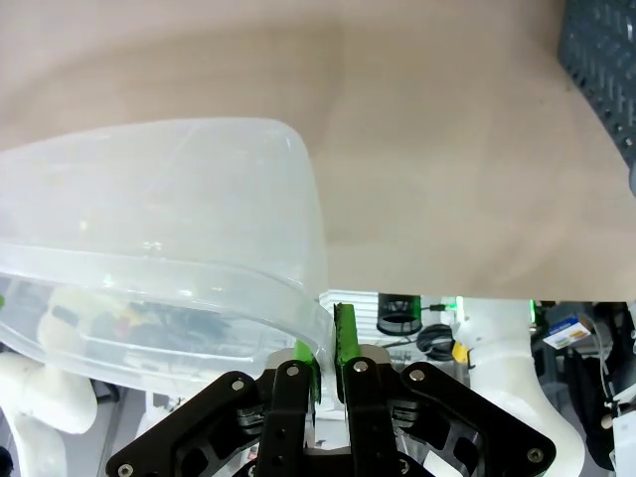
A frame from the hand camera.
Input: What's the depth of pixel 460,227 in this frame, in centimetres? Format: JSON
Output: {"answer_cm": 33.2}
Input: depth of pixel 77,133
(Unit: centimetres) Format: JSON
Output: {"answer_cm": 28.5}
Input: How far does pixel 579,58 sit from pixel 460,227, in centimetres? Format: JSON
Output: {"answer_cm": 19.9}
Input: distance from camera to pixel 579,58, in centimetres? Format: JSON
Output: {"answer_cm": 16.0}
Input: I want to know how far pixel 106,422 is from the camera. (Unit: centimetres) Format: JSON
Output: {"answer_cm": 251.8}
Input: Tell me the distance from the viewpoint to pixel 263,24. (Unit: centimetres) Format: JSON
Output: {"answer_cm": 20.6}
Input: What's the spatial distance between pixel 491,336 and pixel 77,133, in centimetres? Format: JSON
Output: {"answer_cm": 60.0}
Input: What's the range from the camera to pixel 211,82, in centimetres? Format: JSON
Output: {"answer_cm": 24.3}
